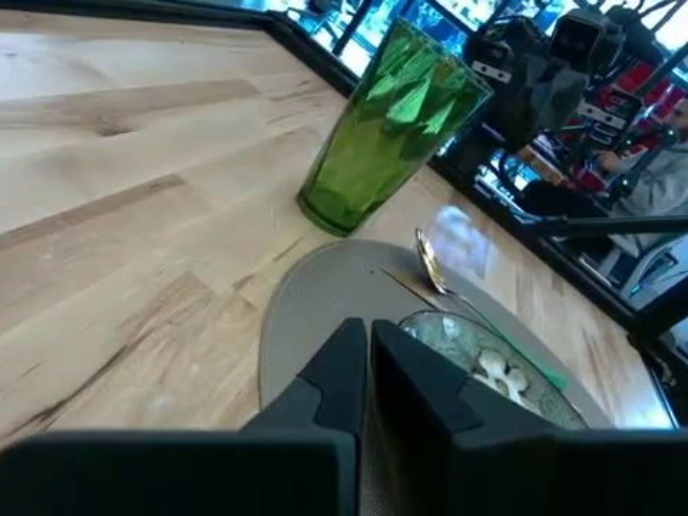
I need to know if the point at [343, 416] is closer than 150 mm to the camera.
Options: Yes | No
Yes
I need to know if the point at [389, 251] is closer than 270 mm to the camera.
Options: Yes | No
No
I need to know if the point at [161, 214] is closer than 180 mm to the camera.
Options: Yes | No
No
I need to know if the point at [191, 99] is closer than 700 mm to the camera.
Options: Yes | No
Yes
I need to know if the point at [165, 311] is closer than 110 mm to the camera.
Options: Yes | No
No
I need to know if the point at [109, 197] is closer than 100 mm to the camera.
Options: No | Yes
No
